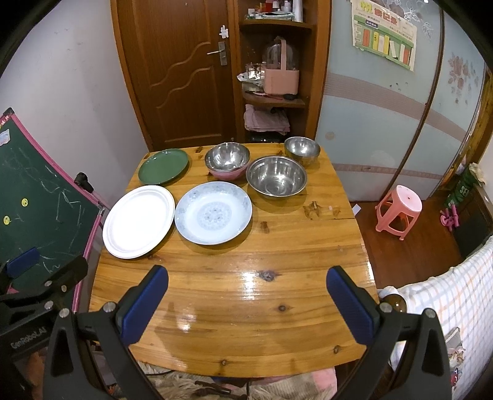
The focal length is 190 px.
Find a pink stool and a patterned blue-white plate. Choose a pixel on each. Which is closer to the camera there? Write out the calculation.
Pink stool: at (404, 203), depth ≈ 90.6 cm
Patterned blue-white plate: at (213, 213), depth ≈ 44.3 cm
Comparison: 44.3 < 90.6
Closer: patterned blue-white plate
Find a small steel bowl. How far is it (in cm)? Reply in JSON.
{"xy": [273, 175], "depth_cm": 50.0}
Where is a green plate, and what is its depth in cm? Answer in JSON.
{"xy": [163, 166], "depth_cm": 56.6}
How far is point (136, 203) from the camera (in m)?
0.478
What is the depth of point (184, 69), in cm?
103.7
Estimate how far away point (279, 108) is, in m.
1.184
